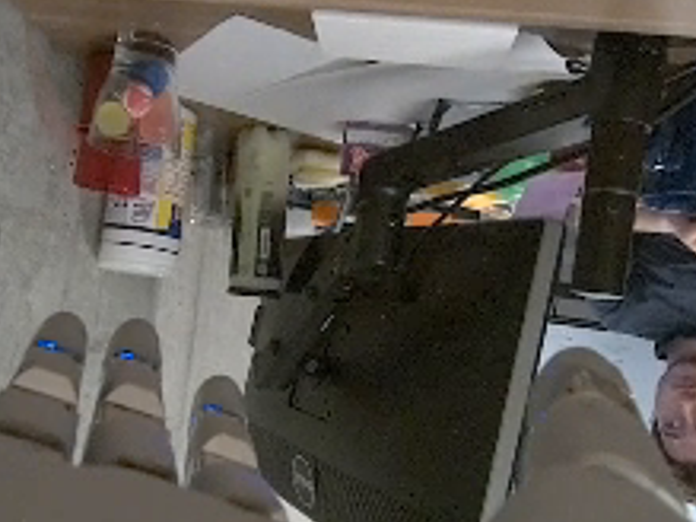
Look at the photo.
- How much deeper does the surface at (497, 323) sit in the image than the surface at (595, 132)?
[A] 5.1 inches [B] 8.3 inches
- B
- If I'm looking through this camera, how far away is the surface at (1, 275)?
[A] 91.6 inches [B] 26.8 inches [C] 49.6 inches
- B
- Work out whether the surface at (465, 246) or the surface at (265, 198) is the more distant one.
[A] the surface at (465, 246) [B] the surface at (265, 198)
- B
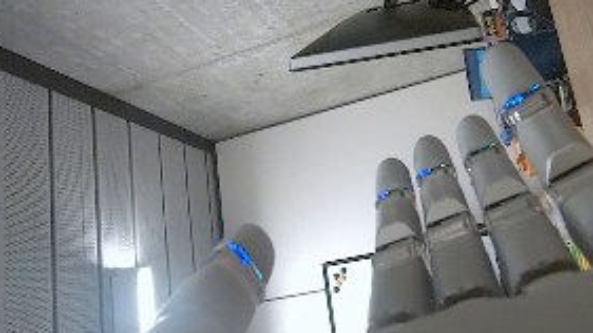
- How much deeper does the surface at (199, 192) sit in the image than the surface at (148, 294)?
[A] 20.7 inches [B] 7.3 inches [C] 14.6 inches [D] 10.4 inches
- A
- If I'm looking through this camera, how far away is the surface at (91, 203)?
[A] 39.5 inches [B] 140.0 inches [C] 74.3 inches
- C
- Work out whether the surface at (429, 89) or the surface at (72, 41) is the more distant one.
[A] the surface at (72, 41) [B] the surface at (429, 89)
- B
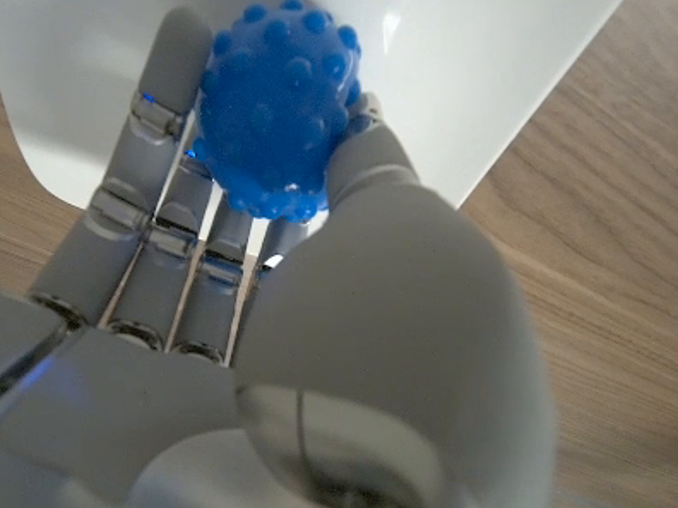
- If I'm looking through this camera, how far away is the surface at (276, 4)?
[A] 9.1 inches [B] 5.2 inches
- B
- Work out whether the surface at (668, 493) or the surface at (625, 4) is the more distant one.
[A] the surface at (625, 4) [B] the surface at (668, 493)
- B
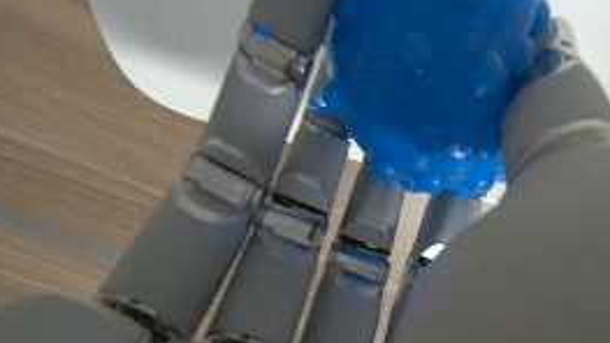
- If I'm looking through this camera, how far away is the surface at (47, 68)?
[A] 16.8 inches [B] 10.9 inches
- B
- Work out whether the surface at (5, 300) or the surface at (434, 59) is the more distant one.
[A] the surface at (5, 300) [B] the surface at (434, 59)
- A
